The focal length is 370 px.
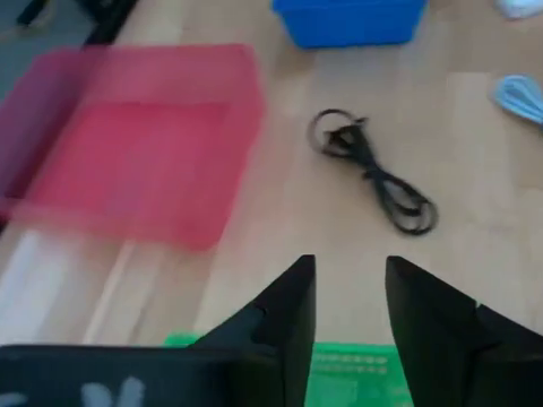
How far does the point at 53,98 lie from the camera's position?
0.429 metres

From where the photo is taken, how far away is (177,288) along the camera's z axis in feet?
0.994

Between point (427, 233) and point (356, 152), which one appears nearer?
point (427, 233)

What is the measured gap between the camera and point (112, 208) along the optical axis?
14.24 inches

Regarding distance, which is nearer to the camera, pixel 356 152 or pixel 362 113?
pixel 356 152

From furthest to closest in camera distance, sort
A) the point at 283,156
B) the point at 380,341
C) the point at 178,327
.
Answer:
the point at 283,156 → the point at 178,327 → the point at 380,341

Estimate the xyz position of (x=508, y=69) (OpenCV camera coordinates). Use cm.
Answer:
(22.7, -12.9, 33.0)

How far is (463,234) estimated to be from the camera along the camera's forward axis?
26.5cm

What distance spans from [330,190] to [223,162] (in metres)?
0.093

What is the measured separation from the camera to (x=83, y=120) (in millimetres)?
441

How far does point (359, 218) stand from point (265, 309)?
0.235m

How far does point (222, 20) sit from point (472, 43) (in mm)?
301

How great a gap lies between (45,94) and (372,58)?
1.167ft

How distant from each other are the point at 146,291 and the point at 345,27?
0.317 meters

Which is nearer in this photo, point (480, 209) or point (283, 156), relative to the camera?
point (480, 209)

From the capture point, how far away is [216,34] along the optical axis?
465 mm

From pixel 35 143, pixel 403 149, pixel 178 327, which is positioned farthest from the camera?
pixel 35 143

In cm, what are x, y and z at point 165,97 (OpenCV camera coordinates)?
(-11.8, -11.9, 42.5)

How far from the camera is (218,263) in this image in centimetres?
30.5

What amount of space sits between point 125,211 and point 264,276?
154 mm

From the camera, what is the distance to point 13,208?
1.060 feet

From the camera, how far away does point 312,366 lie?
24.4cm

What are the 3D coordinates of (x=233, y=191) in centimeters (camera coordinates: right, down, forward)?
(-3.2, -1.0, 32.5)
